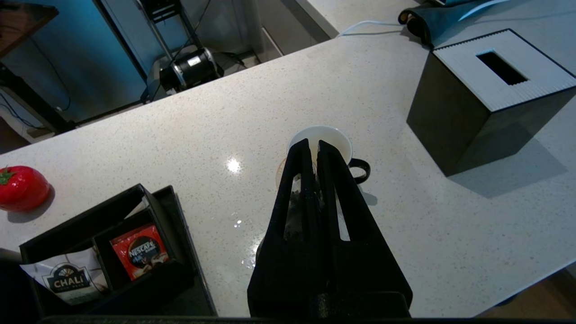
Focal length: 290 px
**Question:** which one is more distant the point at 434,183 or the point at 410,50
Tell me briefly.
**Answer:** The point at 410,50, I'd say.

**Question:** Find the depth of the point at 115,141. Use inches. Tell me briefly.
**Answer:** Depth: 23.0 in.

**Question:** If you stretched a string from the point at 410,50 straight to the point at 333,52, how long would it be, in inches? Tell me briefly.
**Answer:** About 6.5 in, straight-line.

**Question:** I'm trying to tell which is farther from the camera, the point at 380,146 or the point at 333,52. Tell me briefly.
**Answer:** the point at 333,52

